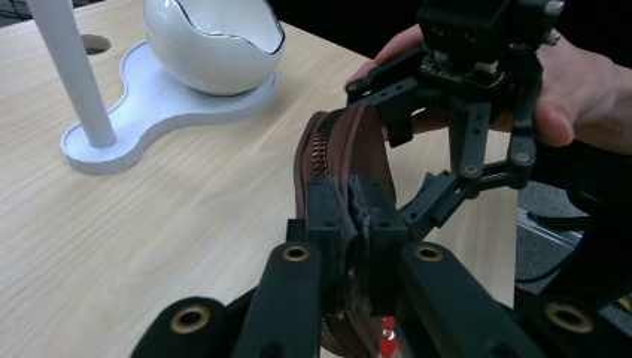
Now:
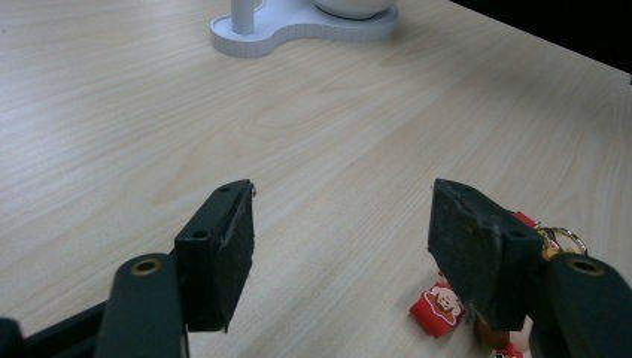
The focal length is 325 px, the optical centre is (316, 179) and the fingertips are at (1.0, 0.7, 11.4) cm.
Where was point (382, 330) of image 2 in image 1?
out of view
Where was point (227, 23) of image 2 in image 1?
[81, 134]
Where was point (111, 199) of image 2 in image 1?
out of view
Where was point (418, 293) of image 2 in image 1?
out of view
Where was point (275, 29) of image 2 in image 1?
[140, 132]
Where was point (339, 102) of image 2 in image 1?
[219, 214]
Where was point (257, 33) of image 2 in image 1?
[120, 142]
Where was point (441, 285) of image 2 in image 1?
out of view
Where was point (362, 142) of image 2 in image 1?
[245, 265]
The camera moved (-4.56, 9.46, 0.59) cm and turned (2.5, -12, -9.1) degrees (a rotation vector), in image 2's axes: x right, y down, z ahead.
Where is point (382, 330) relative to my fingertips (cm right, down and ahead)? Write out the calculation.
Match in image 1: out of view, so can't triangulate
Depth by eye ≈ 14.5 cm
Right of the camera = (x - centre x) * depth / focal length = (382 - 316) * 14.5 / 325 = 2.9 cm
Down from the camera = (y - centre y) * depth / focal length = (330 - 179) * 14.5 / 325 = 6.7 cm
From the fingertips = (right, down, depth) - fingertips = (2.9, 6.7, 14.5) - (1.0, 0.7, 11.4) = (1.9, 6.0, 3.1) cm
Between the fingers? no
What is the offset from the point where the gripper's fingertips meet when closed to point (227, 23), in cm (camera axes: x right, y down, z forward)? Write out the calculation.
Match in image 1: (81, 134)
Lens distortion: small
With the camera's turn undone = (81, 134) rotated by (-2.5, 12, 9.1) degrees = (181, 125)
Disparity in y = 125 - 23 = 102 px
Pixels from centre = 125 - 179 = -54 px
Depth = (focal length * move down - pixels from centre * move ahead) / disparity = (325 * 9.46 - (-54) * 0.59) / 102 = (3074.5 - (-31.86)) / 102 = 3106.36 / 102 = 30.5 cm
Right of the camera = (x - centre x) * depth / focal length = (227 - 316) * 30.5 / 325 = -8.4 cm
Down from the camera = (y - centre y) * depth / focal length = (23 - 179) * 30.5 / 325 = -14.6 cm
From the fingertips = (right, down, depth) - fingertips = (-8.4, -14.6, 30.5) - (1.0, 0.7, 11.4) = (-9.4, -15.3, 19.1) cm
Between the fingers? no
